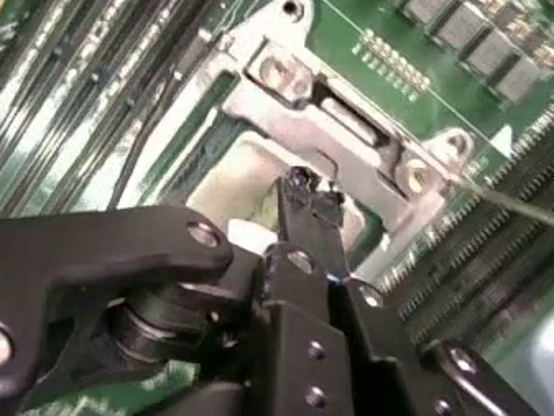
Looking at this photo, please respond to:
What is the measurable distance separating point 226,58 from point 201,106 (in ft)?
0.043

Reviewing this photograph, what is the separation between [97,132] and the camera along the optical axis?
165mm

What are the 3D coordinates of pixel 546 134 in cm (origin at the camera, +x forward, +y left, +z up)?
(17.6, -7.1, 1.9)

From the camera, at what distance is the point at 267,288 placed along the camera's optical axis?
0.113 metres

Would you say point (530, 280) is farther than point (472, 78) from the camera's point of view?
Yes

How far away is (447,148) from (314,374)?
105mm

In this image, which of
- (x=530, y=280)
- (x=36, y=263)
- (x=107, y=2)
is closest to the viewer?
(x=36, y=263)

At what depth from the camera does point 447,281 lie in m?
0.192

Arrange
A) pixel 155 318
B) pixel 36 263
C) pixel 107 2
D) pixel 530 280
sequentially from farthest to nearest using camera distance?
pixel 530 280, pixel 107 2, pixel 155 318, pixel 36 263

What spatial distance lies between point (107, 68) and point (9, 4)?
0.026 metres

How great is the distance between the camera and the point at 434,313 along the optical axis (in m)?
0.196

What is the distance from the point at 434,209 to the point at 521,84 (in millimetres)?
39

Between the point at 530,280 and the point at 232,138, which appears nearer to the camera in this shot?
the point at 232,138

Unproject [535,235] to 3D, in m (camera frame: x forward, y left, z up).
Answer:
(0.188, -0.073, -0.008)

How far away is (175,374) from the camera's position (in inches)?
7.88

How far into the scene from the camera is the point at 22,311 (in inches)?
2.91

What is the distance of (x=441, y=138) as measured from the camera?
17.4cm

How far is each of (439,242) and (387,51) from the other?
56 millimetres

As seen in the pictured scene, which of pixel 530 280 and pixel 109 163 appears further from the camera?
pixel 530 280

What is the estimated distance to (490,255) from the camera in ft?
0.623

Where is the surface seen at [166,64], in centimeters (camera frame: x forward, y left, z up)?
(16.1, 2.7, 3.5)

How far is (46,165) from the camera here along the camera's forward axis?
16.7 centimetres

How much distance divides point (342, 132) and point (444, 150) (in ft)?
0.096
